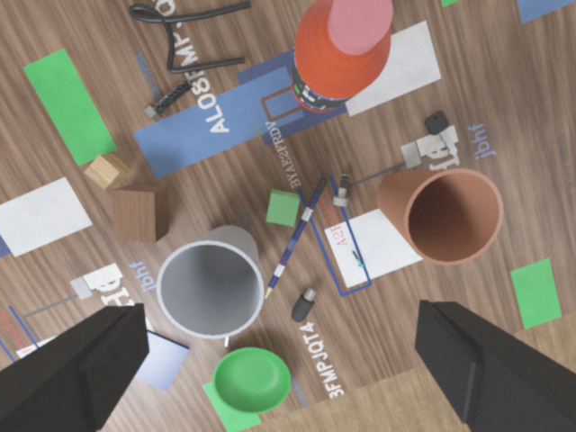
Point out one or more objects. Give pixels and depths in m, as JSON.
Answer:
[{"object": "pen", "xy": [296, 234], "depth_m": 0.325}, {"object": "bolt", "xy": [342, 193], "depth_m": 0.312}, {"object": "cup", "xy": [212, 283], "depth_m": 0.316}, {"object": "cube", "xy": [283, 208], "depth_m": 0.297}, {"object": "bottle", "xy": [339, 50], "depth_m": 0.169}, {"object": "block", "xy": [140, 213], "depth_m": 0.288}]

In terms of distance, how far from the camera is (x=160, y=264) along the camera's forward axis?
13.30 inches

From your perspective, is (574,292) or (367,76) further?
(574,292)

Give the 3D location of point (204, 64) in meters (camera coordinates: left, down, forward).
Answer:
(0.079, -0.143, 0.288)

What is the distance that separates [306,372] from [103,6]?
44.0 cm

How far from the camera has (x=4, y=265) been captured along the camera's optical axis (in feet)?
1.097

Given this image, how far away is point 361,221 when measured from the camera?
1.088 feet

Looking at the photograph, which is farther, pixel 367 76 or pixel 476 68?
pixel 476 68

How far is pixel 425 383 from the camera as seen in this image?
43.78 inches

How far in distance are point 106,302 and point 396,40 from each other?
41.4cm

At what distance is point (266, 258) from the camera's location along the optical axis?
339mm

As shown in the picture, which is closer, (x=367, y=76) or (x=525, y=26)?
(x=367, y=76)

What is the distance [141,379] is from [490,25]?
0.534 m

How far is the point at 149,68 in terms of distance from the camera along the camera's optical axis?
293 millimetres

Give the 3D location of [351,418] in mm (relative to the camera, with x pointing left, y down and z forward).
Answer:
(-238, 763, 1140)

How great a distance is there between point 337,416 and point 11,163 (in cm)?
124.3

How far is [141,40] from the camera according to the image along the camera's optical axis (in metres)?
0.287

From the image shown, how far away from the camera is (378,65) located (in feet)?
0.619
